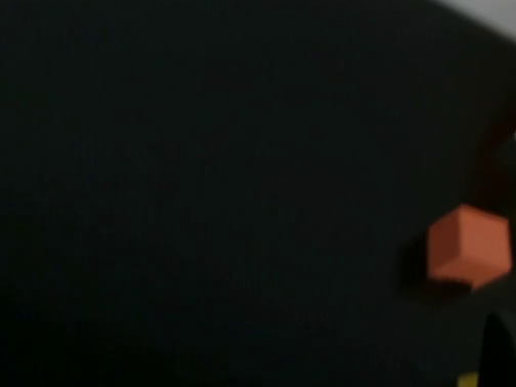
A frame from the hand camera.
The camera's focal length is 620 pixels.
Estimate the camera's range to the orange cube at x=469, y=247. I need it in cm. 38.1 cm
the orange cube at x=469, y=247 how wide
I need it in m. 0.050 m
